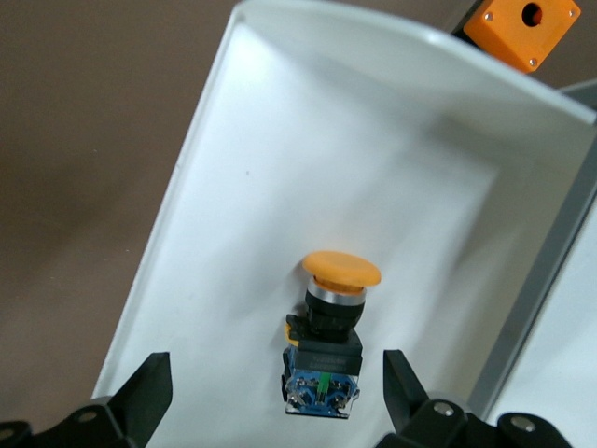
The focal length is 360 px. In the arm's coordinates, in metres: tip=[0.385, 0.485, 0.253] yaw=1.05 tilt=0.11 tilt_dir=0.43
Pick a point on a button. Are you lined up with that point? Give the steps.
Button: pixel (328, 337)
Spot straight below the gripper: (274, 319)
Error right in the picture ~ 0.026 m
Error up in the picture ~ 0.001 m
Picture right, in the arm's axes = (cos(yaw), sin(yaw)) = (cos(1.05), sin(1.05)) = (0.498, 0.867)
Picture up, in the arm's axes = (-sin(yaw), cos(yaw)) = (-0.867, 0.498)
Move = error right * picture right + error up * picture up = 0.026 * (0.498, 0.867) + 0.001 * (-0.867, 0.498) = (0.012, 0.023) m
Target = tip + move = (0.385, 0.485) + (0.012, 0.023) = (0.397, 0.508) m
Length of the move = sqrt(0.012**2 + 0.023**2) = 0.026 m
Lined up (within 0.02 m)? 0.026 >= 0.02, so no
